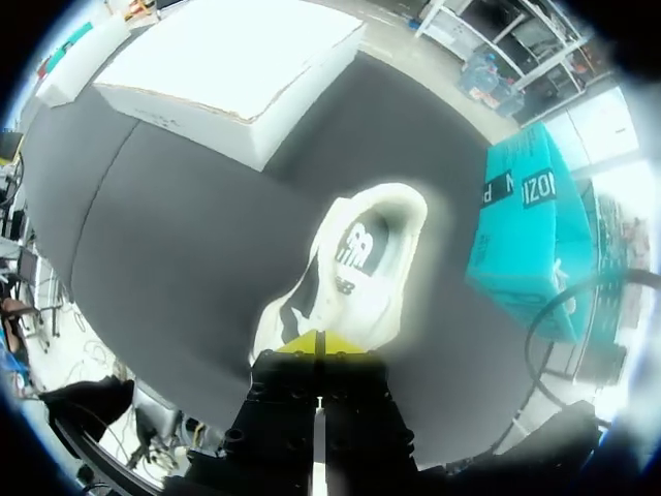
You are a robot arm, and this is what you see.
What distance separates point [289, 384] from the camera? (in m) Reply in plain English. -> The camera sees point [289, 384] at a depth of 0.064m.
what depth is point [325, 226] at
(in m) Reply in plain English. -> The camera is separated from point [325, 226] by 0.257m.
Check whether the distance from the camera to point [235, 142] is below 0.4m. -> Yes
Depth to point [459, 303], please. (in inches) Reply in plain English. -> The estimated depth of point [459, 303] from the camera is 11.3in.
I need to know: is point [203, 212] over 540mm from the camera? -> No
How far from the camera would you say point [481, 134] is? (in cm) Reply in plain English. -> The estimated depth of point [481, 134] from the camera is 32.7cm.
